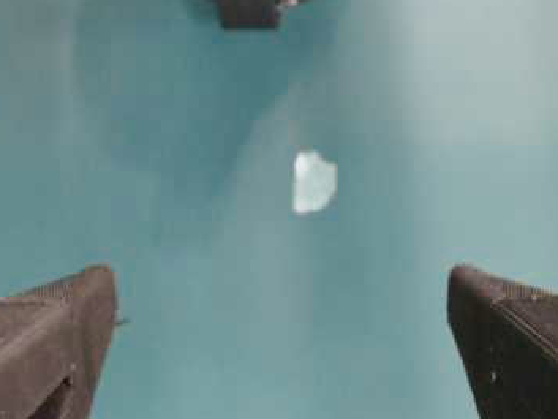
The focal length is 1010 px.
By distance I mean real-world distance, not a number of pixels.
[request] If I drew a straight line from the spot at pixel (x=500, y=76) to the spot at pixel (x=71, y=298), how long would it be?
[reply] distance from the spot at pixel (x=500, y=76) to the spot at pixel (x=71, y=298) is roughly 192 millimetres
[request] distance between the spot at pixel (x=203, y=250) and the spot at pixel (x=43, y=150)?
[reply] The 3D distance between the spot at pixel (x=203, y=250) and the spot at pixel (x=43, y=150) comes to 58 millimetres.
[request] distance from camera to the spot at pixel (x=71, y=298)?
[reply] The camera is separated from the spot at pixel (x=71, y=298) by 141 millimetres.
